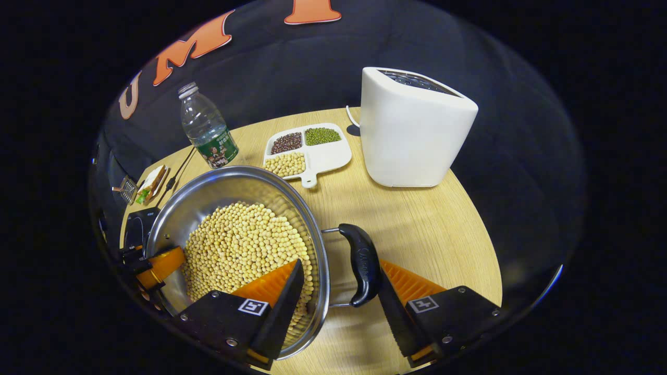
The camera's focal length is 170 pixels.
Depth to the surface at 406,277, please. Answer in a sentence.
Seen from the camera, the surface at 406,277 lies at a depth of 10.1 cm.
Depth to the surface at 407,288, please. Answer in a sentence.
Seen from the camera, the surface at 407,288 lies at a depth of 8.7 cm.
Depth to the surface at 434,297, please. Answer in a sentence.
Seen from the camera, the surface at 434,297 lies at a depth of 6.3 cm.
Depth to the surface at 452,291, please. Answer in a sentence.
Seen from the camera, the surface at 452,291 lies at a depth of 6.3 cm.
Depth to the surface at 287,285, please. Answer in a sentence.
Seen from the camera, the surface at 287,285 lies at a depth of 10.0 cm.
